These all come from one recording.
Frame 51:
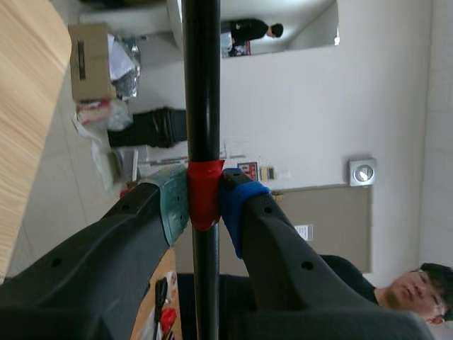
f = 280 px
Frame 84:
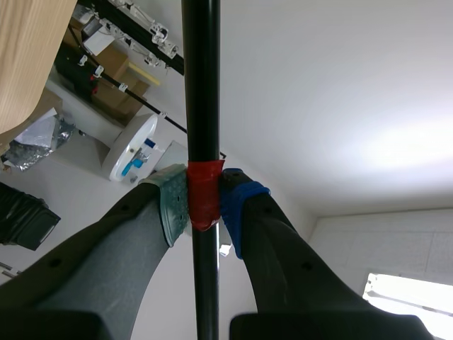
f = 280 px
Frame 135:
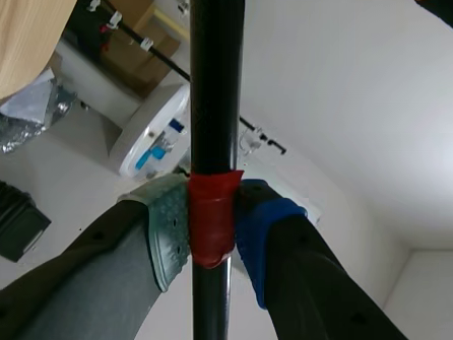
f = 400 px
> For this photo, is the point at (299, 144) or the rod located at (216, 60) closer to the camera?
The rod located at (216, 60).
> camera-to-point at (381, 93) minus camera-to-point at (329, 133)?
-0.51 m.
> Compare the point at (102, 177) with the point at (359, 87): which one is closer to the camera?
The point at (359, 87).
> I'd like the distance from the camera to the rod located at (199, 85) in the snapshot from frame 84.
0.10 m.
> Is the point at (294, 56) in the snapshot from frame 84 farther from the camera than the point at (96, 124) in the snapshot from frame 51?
No.
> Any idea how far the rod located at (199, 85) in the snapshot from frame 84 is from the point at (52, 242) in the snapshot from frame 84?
2.34 m.
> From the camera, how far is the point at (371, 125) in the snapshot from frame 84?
1.58 m.
